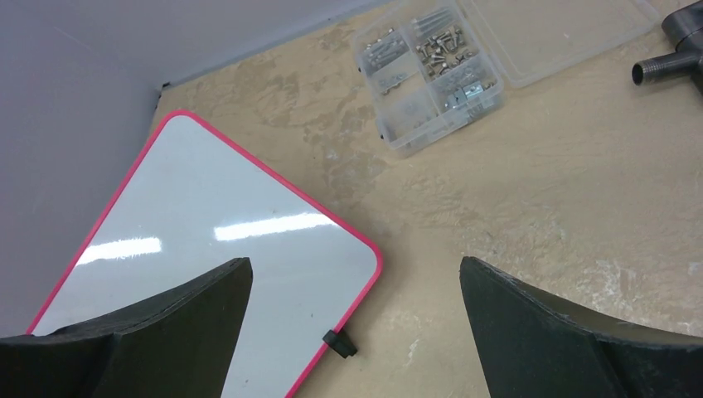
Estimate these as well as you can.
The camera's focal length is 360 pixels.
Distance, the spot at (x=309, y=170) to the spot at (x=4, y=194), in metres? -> About 0.594 meters.
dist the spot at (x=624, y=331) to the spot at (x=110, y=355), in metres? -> About 0.097 meters.
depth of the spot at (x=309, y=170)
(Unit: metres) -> About 0.501 meters.
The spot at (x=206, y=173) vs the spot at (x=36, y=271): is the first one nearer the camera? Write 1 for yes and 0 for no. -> 1
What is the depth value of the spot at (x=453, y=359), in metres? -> About 0.328 meters.
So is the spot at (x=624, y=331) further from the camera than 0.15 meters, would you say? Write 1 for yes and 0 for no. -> 0
